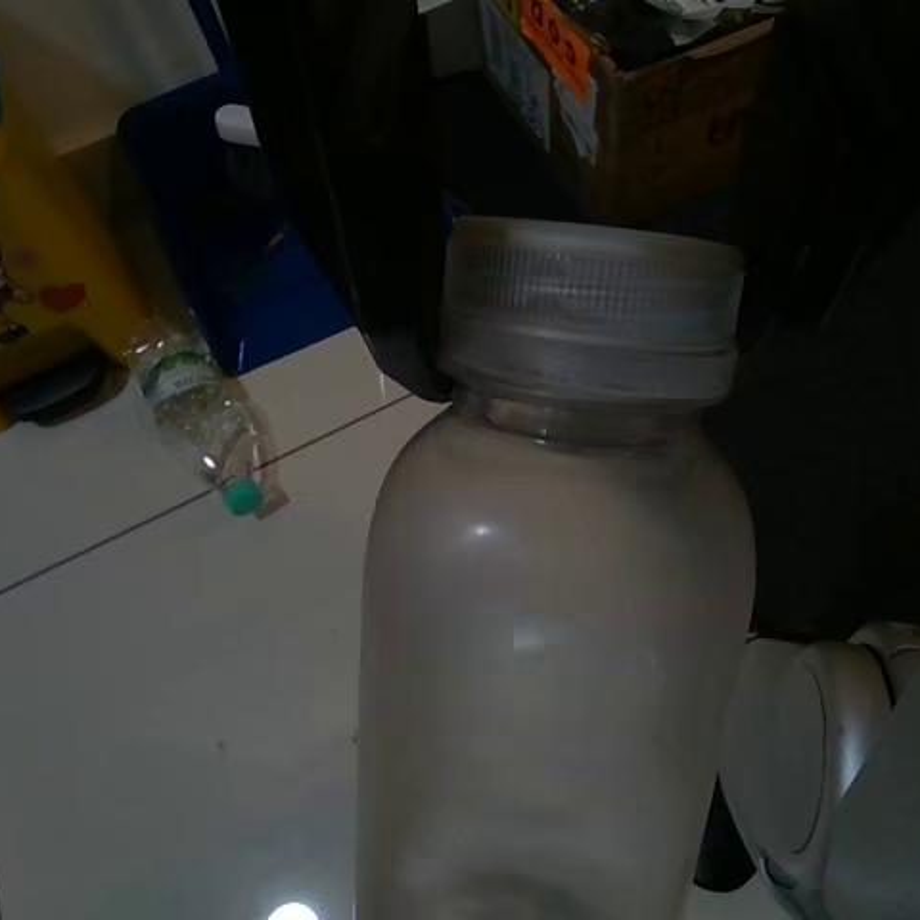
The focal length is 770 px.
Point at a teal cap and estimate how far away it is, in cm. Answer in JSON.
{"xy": [242, 497], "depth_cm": 55.5}
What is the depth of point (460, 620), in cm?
9.6
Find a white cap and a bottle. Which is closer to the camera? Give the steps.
White cap: at (562, 311), depth: about 7.8 cm
Bottle: at (209, 430), depth: about 58.8 cm
Compare the depths: 7.8 < 58.8
Closer to the camera: white cap
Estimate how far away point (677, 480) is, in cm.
9.1
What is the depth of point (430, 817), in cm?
11.3
